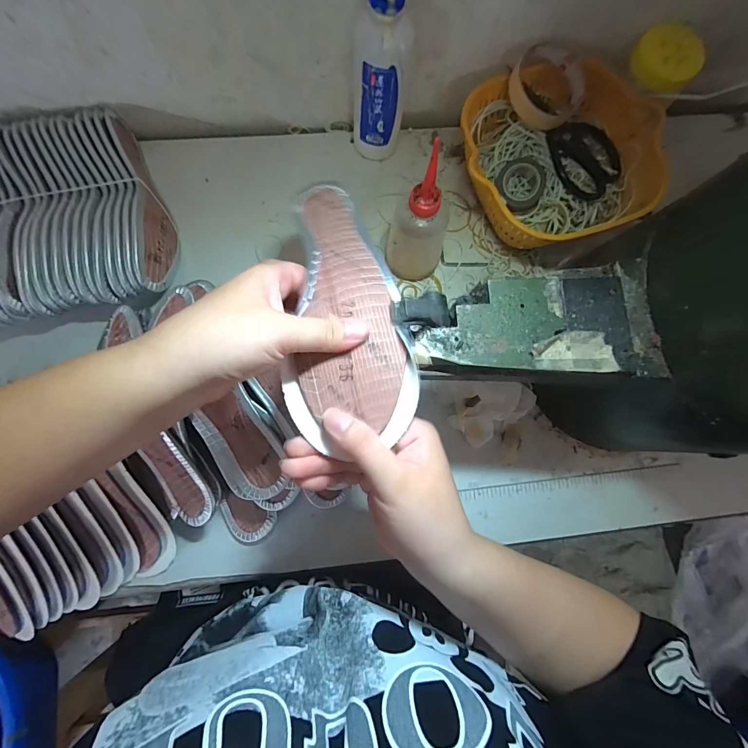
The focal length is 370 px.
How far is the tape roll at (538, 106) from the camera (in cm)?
41.8
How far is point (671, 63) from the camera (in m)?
0.401
